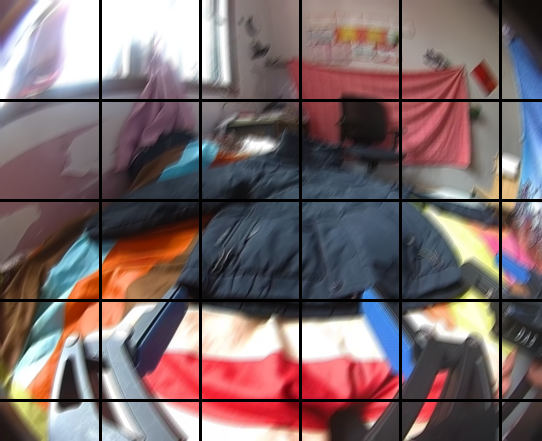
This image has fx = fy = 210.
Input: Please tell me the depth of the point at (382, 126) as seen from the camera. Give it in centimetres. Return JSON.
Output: {"result_cm": 156.5}
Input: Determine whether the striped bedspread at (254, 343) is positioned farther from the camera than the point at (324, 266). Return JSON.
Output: {"result": false}
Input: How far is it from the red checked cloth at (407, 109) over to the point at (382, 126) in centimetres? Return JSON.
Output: {"result_cm": 38.2}
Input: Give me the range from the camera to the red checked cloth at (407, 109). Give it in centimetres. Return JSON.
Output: {"result_cm": 147.7}
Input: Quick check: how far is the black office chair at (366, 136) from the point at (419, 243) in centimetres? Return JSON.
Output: {"result_cm": 166.0}
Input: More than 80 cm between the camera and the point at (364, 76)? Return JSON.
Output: {"result": true}
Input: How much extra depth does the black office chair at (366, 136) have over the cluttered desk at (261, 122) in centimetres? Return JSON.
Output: {"result_cm": 57.9}
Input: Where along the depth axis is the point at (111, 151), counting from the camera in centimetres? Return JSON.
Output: {"result_cm": 58.4}
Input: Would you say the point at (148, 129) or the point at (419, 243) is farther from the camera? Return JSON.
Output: {"result": "point at (148, 129)"}
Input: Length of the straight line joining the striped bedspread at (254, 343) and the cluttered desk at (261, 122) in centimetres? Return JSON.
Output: {"result_cm": 110.8}
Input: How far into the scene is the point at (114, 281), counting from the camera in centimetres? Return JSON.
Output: {"result_cm": 26.2}
